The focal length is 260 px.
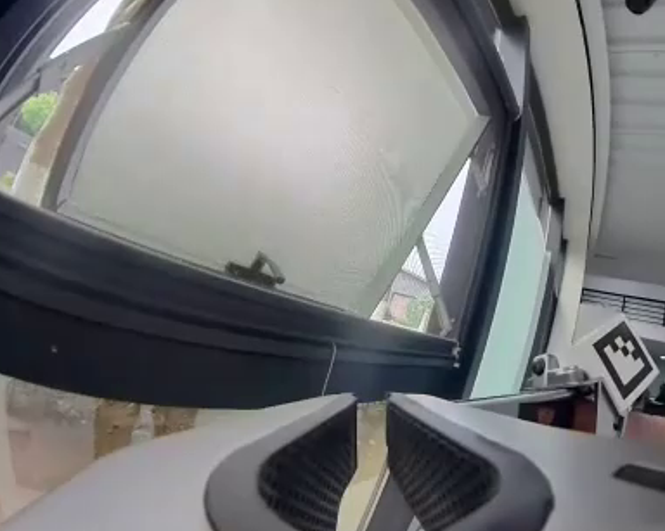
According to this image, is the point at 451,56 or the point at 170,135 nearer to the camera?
the point at 170,135

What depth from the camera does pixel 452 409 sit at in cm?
7.8

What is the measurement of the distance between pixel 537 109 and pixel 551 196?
1.040 meters

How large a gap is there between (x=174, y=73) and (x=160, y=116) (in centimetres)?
7.7

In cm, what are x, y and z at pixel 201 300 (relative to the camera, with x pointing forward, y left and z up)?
(21.2, 11.0, -2.8)

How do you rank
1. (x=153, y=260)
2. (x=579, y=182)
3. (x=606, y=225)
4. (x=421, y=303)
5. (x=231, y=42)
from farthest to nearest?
(x=606, y=225) → (x=579, y=182) → (x=421, y=303) → (x=231, y=42) → (x=153, y=260)

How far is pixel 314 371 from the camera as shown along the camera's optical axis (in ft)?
0.984

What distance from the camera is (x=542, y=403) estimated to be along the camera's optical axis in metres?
0.134

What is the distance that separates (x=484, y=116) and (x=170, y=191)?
0.887 m

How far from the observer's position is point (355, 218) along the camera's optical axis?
0.669 metres

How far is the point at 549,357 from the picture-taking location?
0.186 meters

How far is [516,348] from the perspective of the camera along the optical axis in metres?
1.541

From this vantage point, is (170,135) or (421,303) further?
(421,303)

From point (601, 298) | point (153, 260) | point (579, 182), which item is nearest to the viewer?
point (153, 260)

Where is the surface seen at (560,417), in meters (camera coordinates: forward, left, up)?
(0.124, -0.155, -0.108)

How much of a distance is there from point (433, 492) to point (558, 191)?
270.7 centimetres

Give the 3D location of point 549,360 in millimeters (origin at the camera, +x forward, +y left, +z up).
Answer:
(185, -200, -90)

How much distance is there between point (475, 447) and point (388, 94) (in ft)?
2.254

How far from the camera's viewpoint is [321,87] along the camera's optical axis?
0.484m

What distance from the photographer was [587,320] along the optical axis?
1959mm

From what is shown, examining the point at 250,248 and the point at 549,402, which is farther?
the point at 250,248

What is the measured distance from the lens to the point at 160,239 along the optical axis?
0.463 m

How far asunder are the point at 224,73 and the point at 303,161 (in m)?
0.230
